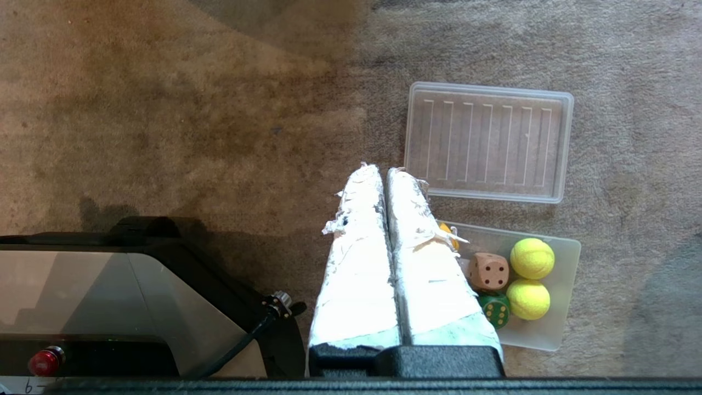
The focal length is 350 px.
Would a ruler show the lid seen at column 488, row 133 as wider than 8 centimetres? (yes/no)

yes

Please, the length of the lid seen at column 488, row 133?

27.6 centimetres

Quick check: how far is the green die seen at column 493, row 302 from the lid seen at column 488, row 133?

28.0 centimetres

